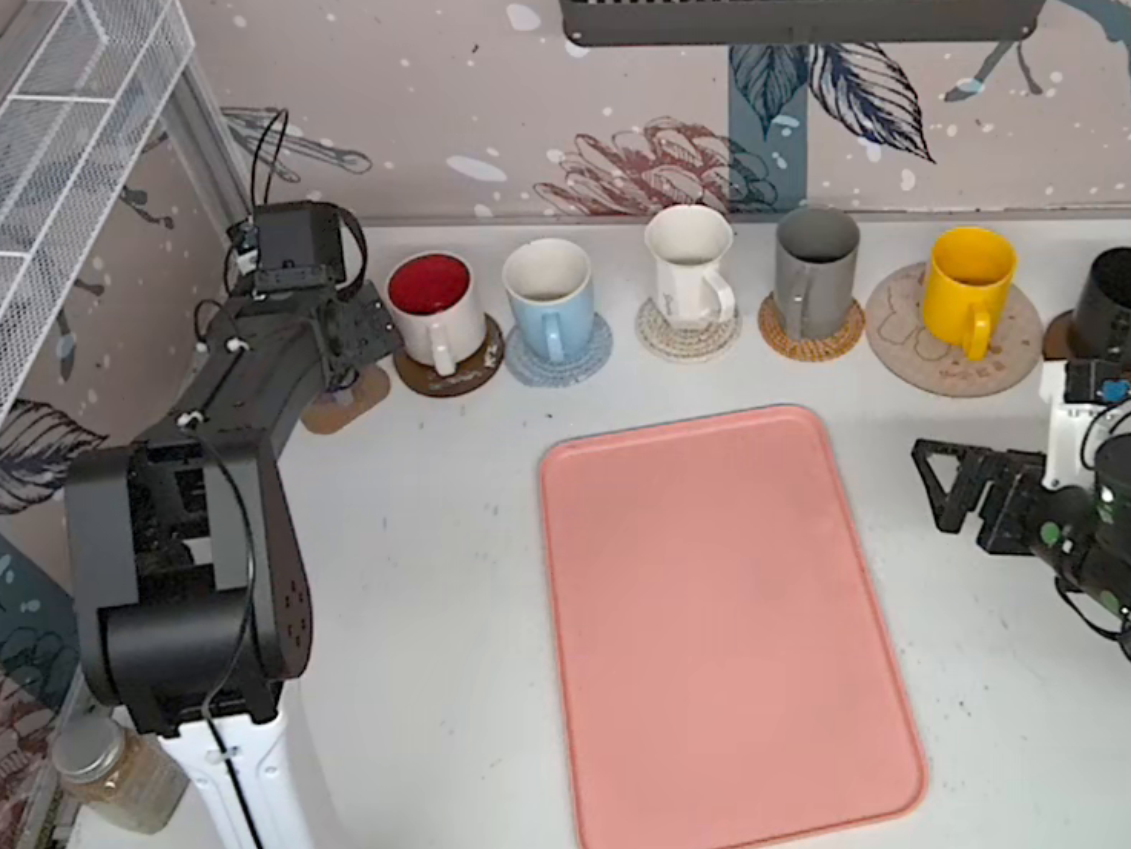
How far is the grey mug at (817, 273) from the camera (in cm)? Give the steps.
Physical span: about 13.0 cm
Edges: (817, 206), (817, 340)
Span in pixels = 340 - 206 = 134 px
Focal length: about 1120 px
Distance from the camera = focal length * physical span / span in pixels = 1120 * 13.0 / 134 = 108.7 cm
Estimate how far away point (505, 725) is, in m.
0.879
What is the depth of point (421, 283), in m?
1.062
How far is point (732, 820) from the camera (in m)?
0.827
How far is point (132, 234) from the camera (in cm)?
108.8
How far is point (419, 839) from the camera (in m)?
0.829
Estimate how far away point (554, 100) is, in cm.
117.0
